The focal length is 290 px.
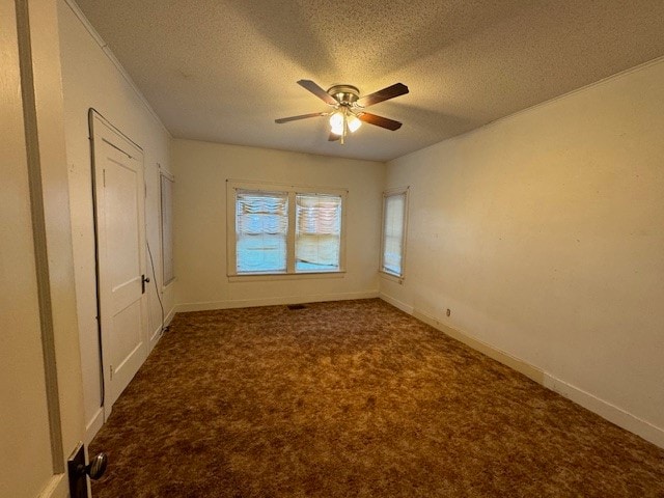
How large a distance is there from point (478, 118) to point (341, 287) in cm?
336

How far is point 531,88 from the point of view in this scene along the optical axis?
94.8 inches

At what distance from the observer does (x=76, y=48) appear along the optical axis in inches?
66.2

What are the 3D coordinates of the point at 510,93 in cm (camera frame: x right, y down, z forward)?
(158, -137, 251)

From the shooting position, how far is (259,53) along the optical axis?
201 centimetres

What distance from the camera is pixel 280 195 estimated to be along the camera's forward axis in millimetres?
4758

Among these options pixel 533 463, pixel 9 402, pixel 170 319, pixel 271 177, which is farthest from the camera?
pixel 271 177

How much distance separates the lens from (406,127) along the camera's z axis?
11.2 feet

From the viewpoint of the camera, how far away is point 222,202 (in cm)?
443

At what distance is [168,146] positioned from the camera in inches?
154

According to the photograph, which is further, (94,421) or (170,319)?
(170,319)

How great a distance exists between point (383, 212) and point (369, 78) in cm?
321

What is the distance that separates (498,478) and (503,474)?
55mm

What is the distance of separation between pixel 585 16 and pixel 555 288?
202 centimetres

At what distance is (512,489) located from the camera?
1.59 meters

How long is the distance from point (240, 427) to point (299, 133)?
3.25 m

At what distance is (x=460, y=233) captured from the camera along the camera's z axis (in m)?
3.64

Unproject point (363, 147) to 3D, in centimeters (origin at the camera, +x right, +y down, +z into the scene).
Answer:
(48, -155, 437)

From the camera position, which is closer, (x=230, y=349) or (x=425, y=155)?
(x=230, y=349)

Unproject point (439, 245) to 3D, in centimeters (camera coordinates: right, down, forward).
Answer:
(151, -5, 400)

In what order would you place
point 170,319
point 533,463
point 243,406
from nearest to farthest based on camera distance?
point 533,463 → point 243,406 → point 170,319

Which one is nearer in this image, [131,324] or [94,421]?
[94,421]

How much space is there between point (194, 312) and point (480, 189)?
429cm
